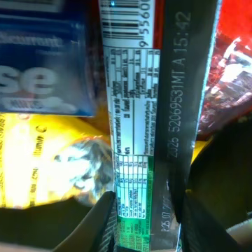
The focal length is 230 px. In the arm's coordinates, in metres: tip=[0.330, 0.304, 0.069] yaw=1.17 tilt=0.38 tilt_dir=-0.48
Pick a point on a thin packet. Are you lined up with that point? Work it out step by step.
Thin packet: at (133, 140)
Where the gripper would land: (145, 208)
Error right in the image ≈ -0.004 m
Error up in the image ≈ 0.033 m
Image right, in the arm's axes = (cos(yaw), sin(yaw)) = (cos(1.17), sin(1.17)) = (0.390, 0.921)
Image up, in the arm's axes = (-sin(yaw), cos(yaw)) = (-0.921, 0.390)
Move = error right * image right + error up * image up = -0.004 * (0.390, 0.921) + 0.033 * (-0.921, 0.390) = (-0.032, 0.009) m
New position = tip + move = (0.330, 0.304) + (-0.032, 0.009) = (0.298, 0.313) m
Distance to move = sqrt((-0.032)^2 + 0.009^2) = 0.033 m
Lined up (within 0.02 m)? 0.033 >= 0.02, so no
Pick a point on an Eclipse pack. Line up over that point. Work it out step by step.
Eclipse pack: at (0, 70)
Where the gripper would land: (145, 208)
Error right in the image ≈ -0.040 m
Error up in the image ≈ 0.058 m
Image right, in the arm's axes = (cos(yaw), sin(yaw)) = (cos(1.17), sin(1.17)) = (0.390, 0.921)
Image up, in the arm's axes = (-sin(yaw), cos(yaw)) = (-0.921, 0.390)
Move = error right * image right + error up * image up = -0.040 * (0.390, 0.921) + 0.058 * (-0.921, 0.390) = (-0.069, -0.014) m
New position = tip + move = (0.330, 0.304) + (-0.069, -0.014) = (0.261, 0.290) m
Distance to move = sqrt((-0.069)^2 + (-0.014)^2) = 0.070 m
Lined up already (within 0.02 m)? 0.070 >= 0.02, so no
